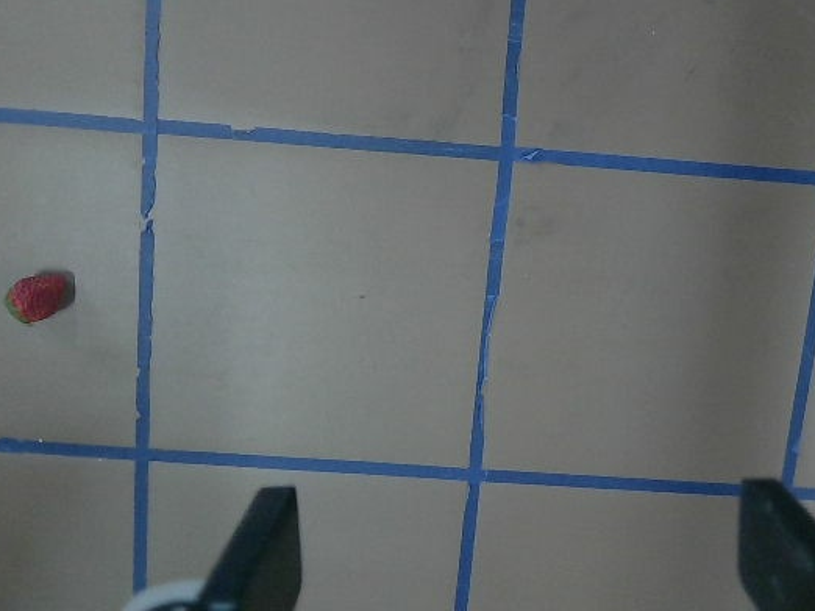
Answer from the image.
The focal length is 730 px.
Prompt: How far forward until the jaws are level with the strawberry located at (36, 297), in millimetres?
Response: Roughly 317 millimetres ahead of the tips.

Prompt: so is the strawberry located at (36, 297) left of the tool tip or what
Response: yep

